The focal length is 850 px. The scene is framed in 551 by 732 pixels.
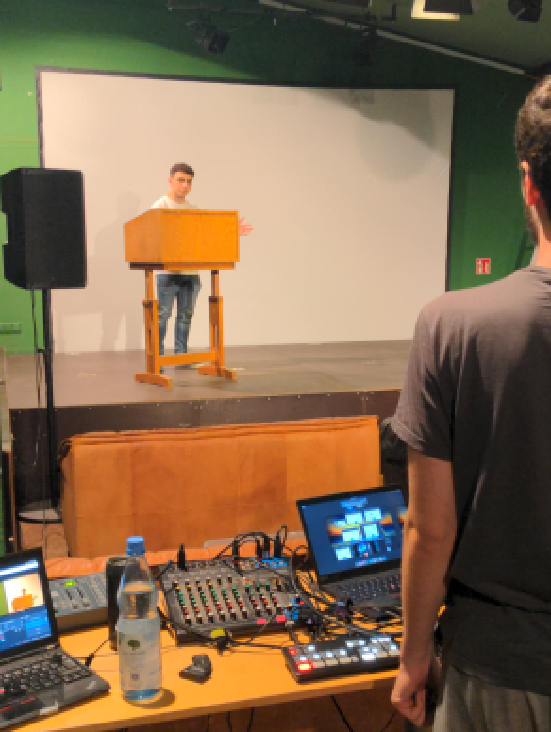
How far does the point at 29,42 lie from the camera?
24.8 ft

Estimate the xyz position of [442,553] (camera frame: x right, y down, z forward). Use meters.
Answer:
(0.24, 0.27, 1.21)

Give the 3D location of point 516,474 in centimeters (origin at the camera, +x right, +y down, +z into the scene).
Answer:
(32, 14, 112)

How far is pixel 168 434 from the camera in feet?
9.33

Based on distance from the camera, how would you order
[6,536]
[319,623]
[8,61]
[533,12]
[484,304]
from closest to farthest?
1. [484,304]
2. [319,623]
3. [6,536]
4. [533,12]
5. [8,61]

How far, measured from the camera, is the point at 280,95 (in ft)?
27.0

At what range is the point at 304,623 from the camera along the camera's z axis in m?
1.78

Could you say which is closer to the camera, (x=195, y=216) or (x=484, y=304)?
(x=484, y=304)

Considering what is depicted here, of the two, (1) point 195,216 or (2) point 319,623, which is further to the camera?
(1) point 195,216

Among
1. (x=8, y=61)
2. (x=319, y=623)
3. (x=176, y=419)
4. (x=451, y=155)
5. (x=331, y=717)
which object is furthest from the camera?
(x=451, y=155)

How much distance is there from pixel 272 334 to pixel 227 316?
49cm

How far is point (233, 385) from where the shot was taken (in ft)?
16.5

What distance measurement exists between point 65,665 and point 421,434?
87 centimetres

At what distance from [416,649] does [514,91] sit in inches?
343

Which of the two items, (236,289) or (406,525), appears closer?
(406,525)

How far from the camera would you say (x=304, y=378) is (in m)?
5.38

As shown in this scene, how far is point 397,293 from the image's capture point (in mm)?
8728

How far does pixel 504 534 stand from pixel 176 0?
25.7 ft

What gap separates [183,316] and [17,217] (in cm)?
271

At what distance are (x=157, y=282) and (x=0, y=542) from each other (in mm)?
3776

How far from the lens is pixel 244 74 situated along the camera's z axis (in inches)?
321

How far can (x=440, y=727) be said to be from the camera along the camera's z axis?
3.92 feet

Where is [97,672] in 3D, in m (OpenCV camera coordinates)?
(-0.33, 0.58, 1.59)
